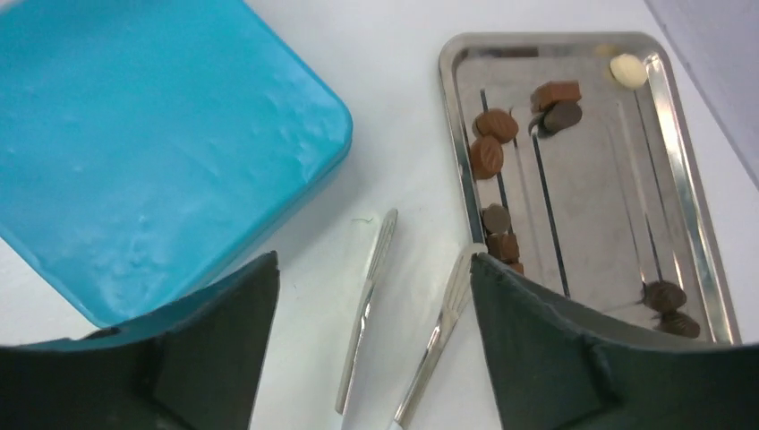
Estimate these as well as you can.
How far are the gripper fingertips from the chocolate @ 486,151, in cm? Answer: roughly 21.0 cm
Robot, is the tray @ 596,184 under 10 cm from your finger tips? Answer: no
